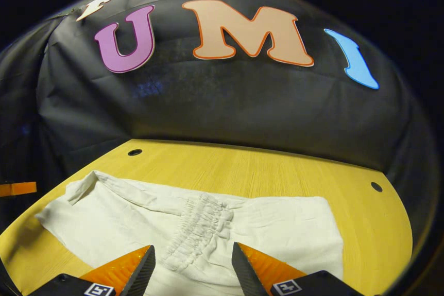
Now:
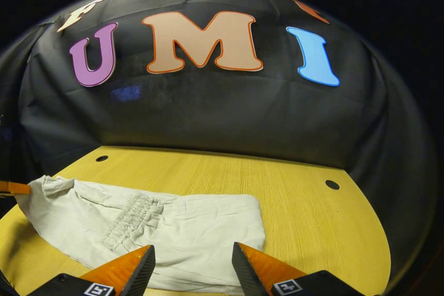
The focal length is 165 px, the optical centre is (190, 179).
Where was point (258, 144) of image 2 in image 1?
[310, 143]
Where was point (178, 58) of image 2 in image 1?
[228, 45]
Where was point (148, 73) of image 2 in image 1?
[194, 58]
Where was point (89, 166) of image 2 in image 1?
[121, 160]
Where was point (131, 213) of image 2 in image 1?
[201, 223]
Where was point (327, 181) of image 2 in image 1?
[372, 183]
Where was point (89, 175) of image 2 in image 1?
[123, 171]
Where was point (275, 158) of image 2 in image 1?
[323, 158]
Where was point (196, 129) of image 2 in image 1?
[247, 123]
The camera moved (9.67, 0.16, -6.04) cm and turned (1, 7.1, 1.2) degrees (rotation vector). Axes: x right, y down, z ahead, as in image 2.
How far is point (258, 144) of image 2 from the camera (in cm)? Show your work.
In image 1: (310, 143)
Lens distortion: too large to triangulate
Depth ≈ 54.4 cm
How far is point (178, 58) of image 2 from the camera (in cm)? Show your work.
In image 1: (228, 45)
Lens distortion: too large to triangulate
Depth ≈ 39.0 cm
